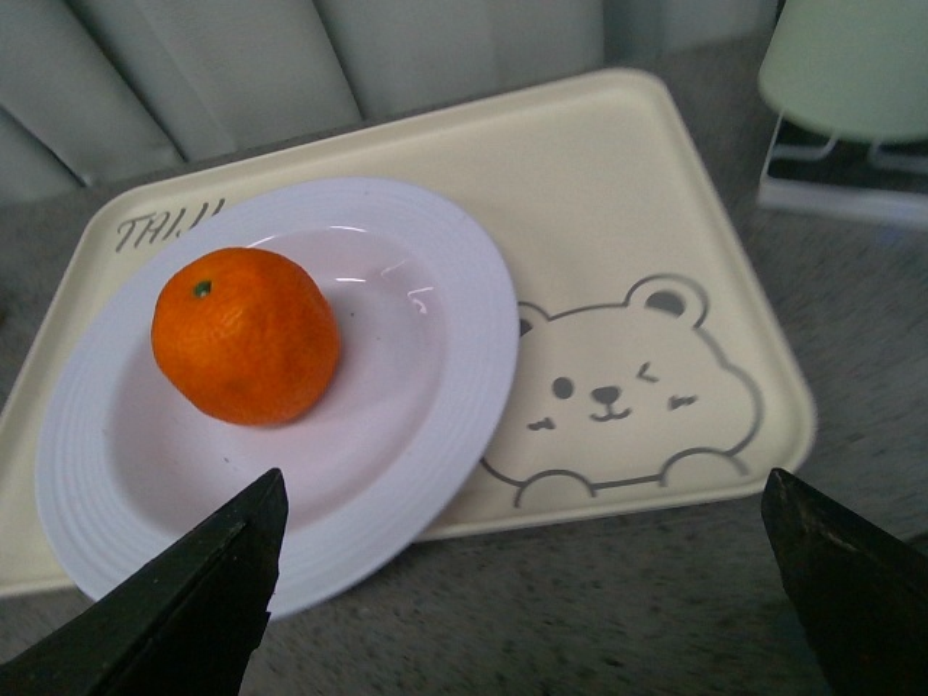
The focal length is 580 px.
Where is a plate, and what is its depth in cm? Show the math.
Pixel: (134, 464)
Endpoints: (79, 587), (473, 221)
Size in the image = sqrt((473 - 79)**2 + (587 - 221)**2) = 538 px
Actual size ~ 21.6 cm
Distance = focal length * actual size / size in the image = 580 * 21.6 / 538 = 23.3 cm
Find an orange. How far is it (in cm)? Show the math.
Pixel: (247, 344)
Endpoints: (181, 270), (313, 402)
Size in the image = sqrt((313 - 181)**2 + (402 - 270)**2) = 187 px
Actual size ~ 7.5 cm
Distance = focal length * actual size / size in the image = 580 * 7.5 / 187 = 23.3 cm
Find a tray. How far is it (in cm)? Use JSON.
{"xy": [661, 392], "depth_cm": 23.6}
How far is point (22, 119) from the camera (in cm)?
38.2
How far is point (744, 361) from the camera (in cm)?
23.5
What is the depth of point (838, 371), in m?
0.227
